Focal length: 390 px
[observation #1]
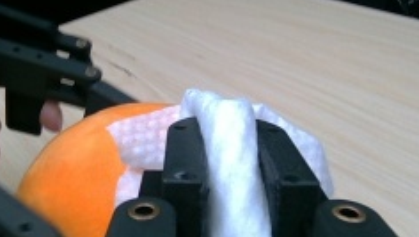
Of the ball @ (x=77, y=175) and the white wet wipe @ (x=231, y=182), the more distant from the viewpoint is the ball.
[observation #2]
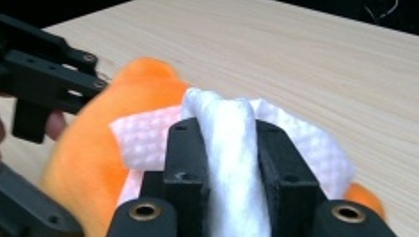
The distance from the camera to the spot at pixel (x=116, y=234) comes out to 6.0 centimetres.
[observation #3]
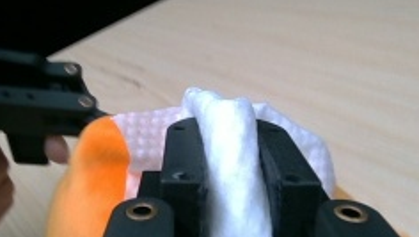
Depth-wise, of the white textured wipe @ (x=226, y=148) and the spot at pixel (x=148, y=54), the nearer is the white textured wipe @ (x=226, y=148).
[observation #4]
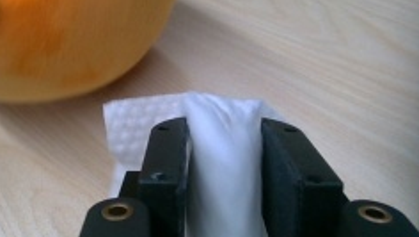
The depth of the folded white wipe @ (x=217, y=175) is 8.7 centimetres.
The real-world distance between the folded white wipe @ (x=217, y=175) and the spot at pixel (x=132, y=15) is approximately 9.1 centimetres.
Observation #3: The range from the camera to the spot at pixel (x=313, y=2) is 52.1 centimetres.
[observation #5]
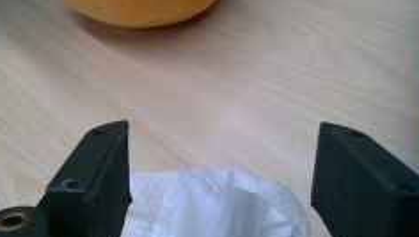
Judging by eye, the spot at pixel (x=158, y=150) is 20.0 centimetres from the camera.
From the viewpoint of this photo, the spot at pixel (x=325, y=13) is 26.0 centimetres away.
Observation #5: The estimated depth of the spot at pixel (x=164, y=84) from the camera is 23.2 centimetres.
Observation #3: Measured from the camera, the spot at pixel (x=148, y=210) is 6.8 centimetres away.
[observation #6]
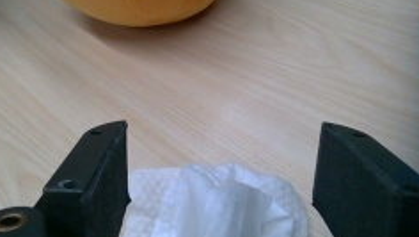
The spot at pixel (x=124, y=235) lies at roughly 16.5 centimetres from the camera.
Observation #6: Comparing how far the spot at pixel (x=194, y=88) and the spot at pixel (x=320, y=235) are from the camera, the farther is the spot at pixel (x=194, y=88).
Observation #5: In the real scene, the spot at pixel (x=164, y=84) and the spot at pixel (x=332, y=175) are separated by 15.3 centimetres, point to point.
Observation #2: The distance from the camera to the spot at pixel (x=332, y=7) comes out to 155.4 centimetres.
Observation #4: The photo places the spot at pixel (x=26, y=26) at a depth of 12.7 centimetres.
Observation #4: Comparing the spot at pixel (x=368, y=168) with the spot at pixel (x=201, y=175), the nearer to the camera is the spot at pixel (x=201, y=175).
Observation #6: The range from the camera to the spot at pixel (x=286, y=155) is 18.9 centimetres.
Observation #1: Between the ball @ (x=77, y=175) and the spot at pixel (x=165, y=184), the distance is 6.1 centimetres.
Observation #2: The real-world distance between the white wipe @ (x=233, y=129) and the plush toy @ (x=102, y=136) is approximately 5.2 centimetres.
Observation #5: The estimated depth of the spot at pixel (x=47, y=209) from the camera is 6.8 centimetres.
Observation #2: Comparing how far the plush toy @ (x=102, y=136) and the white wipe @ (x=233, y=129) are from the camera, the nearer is the white wipe.
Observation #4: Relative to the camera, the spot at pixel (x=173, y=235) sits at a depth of 7.2 centimetres.
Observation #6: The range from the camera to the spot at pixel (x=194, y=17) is 27.6 centimetres.
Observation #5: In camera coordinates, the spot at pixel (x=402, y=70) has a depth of 21.8 centimetres.
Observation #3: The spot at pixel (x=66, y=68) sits 18.2 centimetres from the camera.
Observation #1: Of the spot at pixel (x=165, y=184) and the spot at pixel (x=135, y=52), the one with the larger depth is the spot at pixel (x=135, y=52).
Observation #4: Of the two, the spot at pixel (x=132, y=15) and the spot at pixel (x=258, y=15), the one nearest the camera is the spot at pixel (x=132, y=15).
